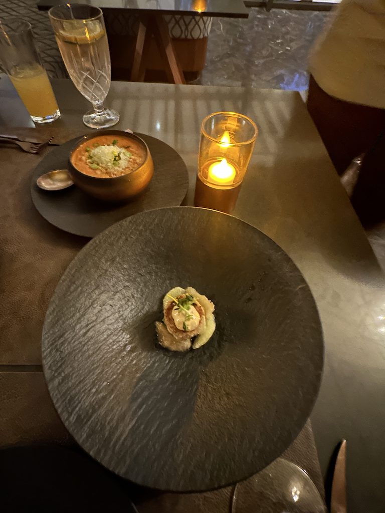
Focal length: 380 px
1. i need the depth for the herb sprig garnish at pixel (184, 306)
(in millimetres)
~380 mm
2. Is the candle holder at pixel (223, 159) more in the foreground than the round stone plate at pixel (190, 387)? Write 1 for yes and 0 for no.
0
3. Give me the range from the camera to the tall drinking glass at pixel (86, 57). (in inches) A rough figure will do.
~23 in
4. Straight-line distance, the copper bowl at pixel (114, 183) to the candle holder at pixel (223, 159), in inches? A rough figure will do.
~6 in
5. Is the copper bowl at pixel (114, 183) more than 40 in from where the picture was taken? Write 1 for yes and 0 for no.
0
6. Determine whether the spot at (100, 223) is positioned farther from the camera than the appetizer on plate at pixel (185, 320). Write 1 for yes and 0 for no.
1
